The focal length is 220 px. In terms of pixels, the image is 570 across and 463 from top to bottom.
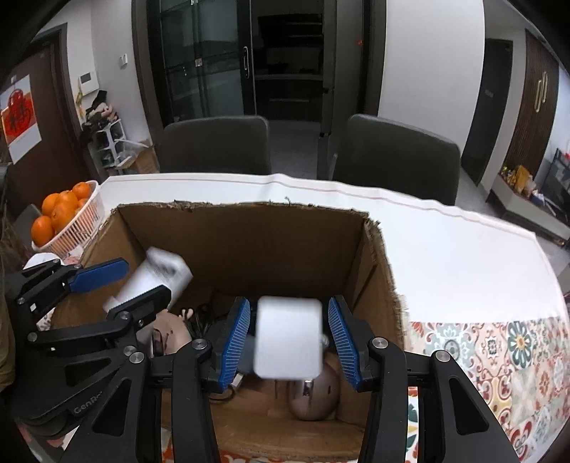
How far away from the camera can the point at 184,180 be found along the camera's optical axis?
0.481 meters

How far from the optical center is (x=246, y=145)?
1.635 ft

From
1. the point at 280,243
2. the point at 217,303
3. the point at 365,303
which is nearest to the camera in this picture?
the point at 365,303

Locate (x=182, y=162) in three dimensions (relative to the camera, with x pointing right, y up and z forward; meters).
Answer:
(-0.303, 0.238, 0.546)

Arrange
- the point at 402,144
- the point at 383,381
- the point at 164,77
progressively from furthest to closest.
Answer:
the point at 164,77 > the point at 402,144 > the point at 383,381

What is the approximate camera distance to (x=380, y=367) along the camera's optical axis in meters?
0.065

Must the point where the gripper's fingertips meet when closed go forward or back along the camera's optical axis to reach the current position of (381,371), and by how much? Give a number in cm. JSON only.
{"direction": "back", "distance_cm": 6.8}

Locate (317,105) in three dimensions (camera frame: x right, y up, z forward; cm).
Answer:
(40.2, 191.4, 256.1)

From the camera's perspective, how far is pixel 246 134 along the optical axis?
1.600ft

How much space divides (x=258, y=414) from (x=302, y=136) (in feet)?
9.001

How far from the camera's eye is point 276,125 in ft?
9.065

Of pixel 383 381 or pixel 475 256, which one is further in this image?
pixel 475 256

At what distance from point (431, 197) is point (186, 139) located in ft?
2.362

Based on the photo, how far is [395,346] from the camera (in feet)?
0.236

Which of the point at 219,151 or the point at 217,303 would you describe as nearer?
the point at 217,303

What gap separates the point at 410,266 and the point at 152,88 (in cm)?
179.7

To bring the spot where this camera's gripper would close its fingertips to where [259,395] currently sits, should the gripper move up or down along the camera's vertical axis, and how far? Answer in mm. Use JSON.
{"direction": "down", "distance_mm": 117}

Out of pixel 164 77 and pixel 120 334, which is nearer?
pixel 120 334

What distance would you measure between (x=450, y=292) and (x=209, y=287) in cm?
34.2

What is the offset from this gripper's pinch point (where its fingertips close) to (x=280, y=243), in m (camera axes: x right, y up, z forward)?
(-0.008, 0.038, 0.047)

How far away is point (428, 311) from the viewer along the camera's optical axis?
9.72 inches

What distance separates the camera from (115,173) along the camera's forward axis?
1.299 m

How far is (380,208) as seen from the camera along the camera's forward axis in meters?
0.393

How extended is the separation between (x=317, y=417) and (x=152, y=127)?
182.5 cm

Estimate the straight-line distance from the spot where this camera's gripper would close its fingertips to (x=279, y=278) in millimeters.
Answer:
86

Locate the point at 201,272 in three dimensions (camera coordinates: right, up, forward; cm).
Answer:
(-9.4, -2.9, 22.5)

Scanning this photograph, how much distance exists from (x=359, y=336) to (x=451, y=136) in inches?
55.11
